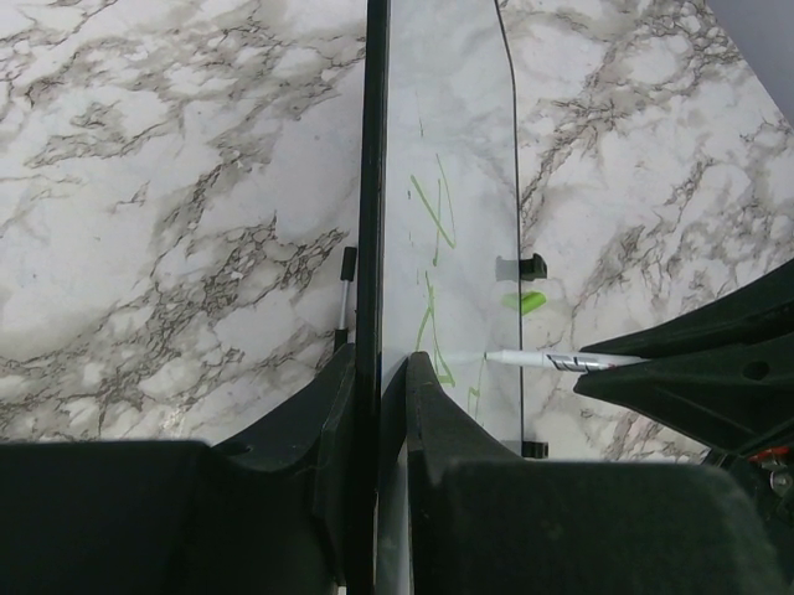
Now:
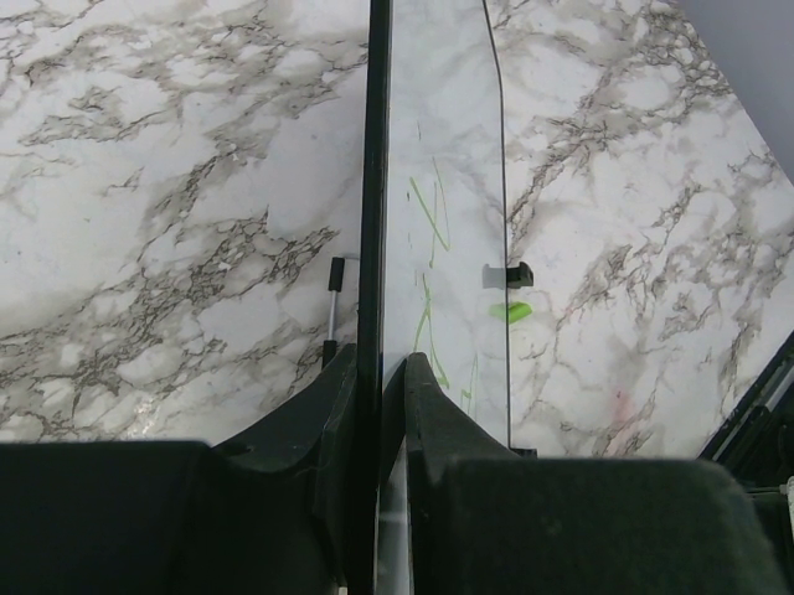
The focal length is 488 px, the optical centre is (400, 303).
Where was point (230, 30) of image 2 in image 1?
[225, 34]
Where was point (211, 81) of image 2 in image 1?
[210, 88]
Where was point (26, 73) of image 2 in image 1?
[26, 94]
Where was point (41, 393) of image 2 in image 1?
[67, 413]
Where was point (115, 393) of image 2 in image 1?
[139, 409]
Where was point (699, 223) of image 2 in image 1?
[712, 198]
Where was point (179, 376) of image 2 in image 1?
[199, 388]
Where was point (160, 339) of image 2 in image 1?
[178, 352]
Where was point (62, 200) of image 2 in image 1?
[72, 220]
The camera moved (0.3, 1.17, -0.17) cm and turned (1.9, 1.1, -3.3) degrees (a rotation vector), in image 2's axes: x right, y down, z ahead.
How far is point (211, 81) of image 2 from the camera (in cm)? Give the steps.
Match in image 1: (210, 88)
Lens distortion: small
Without the rotation = (210, 88) rotated by (-1.9, -1.1, 3.3) degrees = (214, 95)
Shift in y = 95 - 81 = 14 px
Pixels from centre = 95 - 303 = -208 px
Depth = (focal length · move down - pixels from centre · move ahead) / shift = (488 · 1.17 - (-208) · (-0.17)) / 14 = (570.96 - 35.36) / 14 = 535.6 / 14 = 38.3 cm
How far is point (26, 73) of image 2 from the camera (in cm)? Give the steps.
Match in image 1: (26, 94)
Lens distortion: small
Without the rotation = (26, 94) rotated by (-1.9, -1.1, 3.3) degrees = (29, 89)
Shift in y = 89 - 73 = 16 px
Pixels from centre = 89 - 303 = -214 px
Depth = (focal length · move down - pixels from centre · move ahead) / shift = (488 · 1.17 - (-214) · (-0.17)) / 16 = (570.96 - 36.38) / 16 = 534.58 / 16 = 33.4 cm
